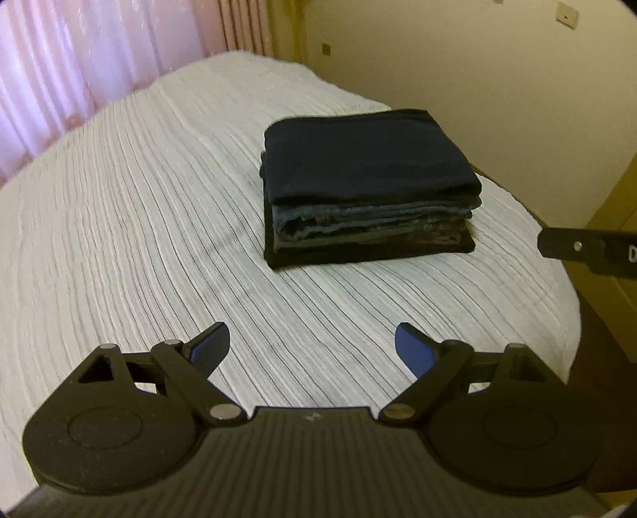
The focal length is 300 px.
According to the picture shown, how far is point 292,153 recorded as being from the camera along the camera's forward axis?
441 mm

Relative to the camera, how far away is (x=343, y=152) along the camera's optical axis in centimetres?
43.9

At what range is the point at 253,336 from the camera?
0.399 metres

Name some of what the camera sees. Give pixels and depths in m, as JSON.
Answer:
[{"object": "white ribbed bed cover", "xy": [139, 223], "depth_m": 0.510}]

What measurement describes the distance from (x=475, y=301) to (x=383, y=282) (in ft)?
0.494

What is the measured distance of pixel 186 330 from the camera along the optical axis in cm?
40.1

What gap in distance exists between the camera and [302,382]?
14.41 inches

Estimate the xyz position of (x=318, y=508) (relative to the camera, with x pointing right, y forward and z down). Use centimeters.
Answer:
(0.1, 3.7, 4.3)

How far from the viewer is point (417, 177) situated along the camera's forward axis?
398 millimetres

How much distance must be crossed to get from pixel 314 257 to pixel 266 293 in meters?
0.092

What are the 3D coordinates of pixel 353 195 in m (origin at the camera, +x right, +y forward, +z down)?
(0.052, 0.390, -0.084)

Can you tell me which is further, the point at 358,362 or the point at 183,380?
the point at 358,362

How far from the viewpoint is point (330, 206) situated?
396 millimetres

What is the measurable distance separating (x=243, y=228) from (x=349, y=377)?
29.8 cm

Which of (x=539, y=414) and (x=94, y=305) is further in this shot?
(x=94, y=305)

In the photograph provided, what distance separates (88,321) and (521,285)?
74.7 centimetres

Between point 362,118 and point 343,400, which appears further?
point 362,118

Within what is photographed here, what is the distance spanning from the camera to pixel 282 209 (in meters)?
0.401
